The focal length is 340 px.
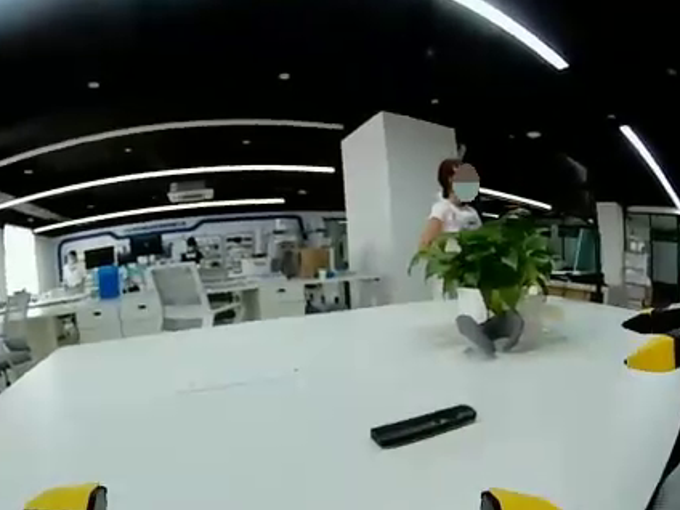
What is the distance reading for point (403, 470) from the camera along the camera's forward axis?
299 millimetres

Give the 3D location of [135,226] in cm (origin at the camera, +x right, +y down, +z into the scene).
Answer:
(-305.8, -55.6, 449.6)

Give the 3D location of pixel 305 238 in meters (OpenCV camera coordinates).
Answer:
(-0.509, -0.254, 5.074)

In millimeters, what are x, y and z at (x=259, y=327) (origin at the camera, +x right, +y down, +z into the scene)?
(-257, 230, 1039)

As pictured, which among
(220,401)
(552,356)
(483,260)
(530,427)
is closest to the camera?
(530,427)

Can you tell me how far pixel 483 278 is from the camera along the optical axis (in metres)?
0.77

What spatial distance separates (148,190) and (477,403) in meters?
5.25

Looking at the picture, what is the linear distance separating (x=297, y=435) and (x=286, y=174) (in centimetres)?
499.0

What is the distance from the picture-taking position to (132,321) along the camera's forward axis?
216.6cm

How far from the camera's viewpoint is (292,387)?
548mm

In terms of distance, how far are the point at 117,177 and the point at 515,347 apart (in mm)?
4792

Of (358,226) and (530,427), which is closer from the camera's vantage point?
(530,427)

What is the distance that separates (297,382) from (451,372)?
28.7 cm

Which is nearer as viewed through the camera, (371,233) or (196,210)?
(371,233)

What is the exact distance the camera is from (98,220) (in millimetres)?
4330

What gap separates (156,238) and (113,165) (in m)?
1.36

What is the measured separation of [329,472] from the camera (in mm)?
302

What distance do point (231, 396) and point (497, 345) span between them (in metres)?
0.58

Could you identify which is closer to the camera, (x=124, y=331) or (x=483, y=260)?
(x=483, y=260)

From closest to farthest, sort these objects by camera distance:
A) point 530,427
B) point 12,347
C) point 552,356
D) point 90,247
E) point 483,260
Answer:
point 530,427
point 552,356
point 483,260
point 12,347
point 90,247

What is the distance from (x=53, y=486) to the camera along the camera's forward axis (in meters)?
0.20

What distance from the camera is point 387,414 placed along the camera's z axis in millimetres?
434

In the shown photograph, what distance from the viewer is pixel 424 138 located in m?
3.42
